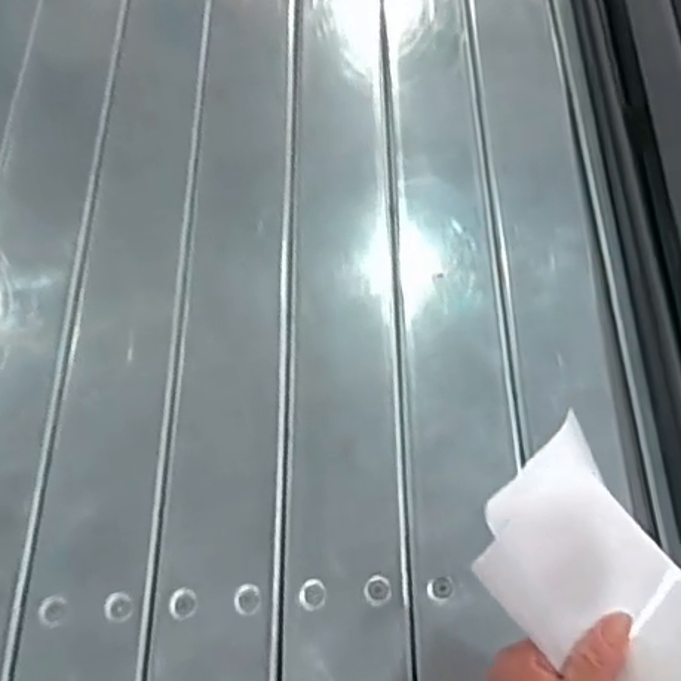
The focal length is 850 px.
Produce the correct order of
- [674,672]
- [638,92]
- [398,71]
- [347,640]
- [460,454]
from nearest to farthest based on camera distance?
[674,672]
[347,640]
[460,454]
[638,92]
[398,71]

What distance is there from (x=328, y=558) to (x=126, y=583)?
0.160 meters

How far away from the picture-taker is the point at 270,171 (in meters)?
0.914

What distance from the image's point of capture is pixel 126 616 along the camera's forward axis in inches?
26.17

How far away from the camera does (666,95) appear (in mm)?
814

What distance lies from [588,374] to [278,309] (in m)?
0.294

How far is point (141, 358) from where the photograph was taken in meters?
0.801

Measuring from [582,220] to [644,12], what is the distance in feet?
0.847

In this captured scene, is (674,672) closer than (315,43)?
Yes

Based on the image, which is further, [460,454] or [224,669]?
[460,454]

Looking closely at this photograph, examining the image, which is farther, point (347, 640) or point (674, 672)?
point (347, 640)

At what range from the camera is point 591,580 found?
398 mm

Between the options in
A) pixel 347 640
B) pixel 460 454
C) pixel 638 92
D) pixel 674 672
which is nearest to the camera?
pixel 674 672

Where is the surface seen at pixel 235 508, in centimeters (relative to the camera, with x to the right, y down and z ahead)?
(-8.5, 14.0, 70.6)

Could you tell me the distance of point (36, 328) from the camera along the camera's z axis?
83.1 centimetres

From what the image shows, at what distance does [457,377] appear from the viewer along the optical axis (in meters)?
0.761

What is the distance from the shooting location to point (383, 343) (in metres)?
0.781

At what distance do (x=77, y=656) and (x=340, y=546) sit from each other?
0.213 meters

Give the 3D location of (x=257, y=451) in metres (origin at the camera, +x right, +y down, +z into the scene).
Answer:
(-0.069, 0.096, 0.733)

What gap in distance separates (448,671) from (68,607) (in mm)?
298

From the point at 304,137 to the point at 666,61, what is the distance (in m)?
0.384

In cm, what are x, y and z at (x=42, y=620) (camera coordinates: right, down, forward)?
(-22.8, 21.8, 67.0)

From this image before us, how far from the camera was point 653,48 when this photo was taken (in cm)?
87.5
